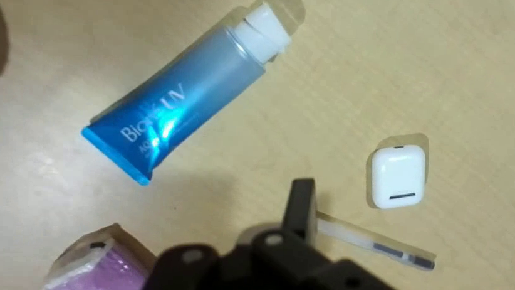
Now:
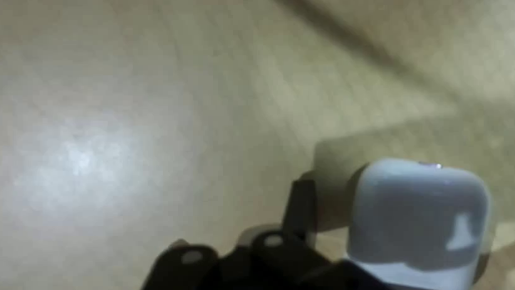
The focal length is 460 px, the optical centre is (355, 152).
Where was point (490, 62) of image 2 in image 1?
[409, 101]
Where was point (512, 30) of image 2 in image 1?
[414, 87]
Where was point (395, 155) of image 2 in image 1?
[381, 148]
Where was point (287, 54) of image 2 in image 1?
[328, 124]
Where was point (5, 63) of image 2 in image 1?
[212, 166]
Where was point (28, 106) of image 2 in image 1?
[225, 180]
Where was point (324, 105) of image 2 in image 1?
[348, 138]
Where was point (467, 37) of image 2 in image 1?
[397, 95]
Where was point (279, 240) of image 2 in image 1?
on the gripper
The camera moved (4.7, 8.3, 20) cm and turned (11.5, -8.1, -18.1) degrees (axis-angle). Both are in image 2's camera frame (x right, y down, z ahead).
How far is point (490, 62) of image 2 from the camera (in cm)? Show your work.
Match in image 1: (409, 101)
Lens distortion: small
Without the rotation = (409, 101) rotated by (-11.5, 8.1, 18.1) degrees = (475, 223)
Disparity in y = 223 - 62 = 161 px
Pixels from centre = 223 - 152 = 71 px
Depth = (focal length × move down - pixels from centre × move ahead) / disparity = (460 × 8.3 - 71 × 20) / 161 = (3818 - 1420) / 161 = 2398 / 161 = 14.9 cm
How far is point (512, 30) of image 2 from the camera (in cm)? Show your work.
Match in image 1: (414, 87)
Lens distortion: small
Without the rotation = (414, 87) rotated by (-11.5, 8.1, 18.1) degrees = (484, 210)
Disparity in y = 210 - 30 = 180 px
Pixels from centre = 210 - 152 = 58 px
Depth = (focal length × move down - pixels from centre × move ahead) / disparity = (460 × 8.3 - 58 × 20) / 180 = (3818 - 1160) / 180 = 2658 / 180 = 14.8 cm
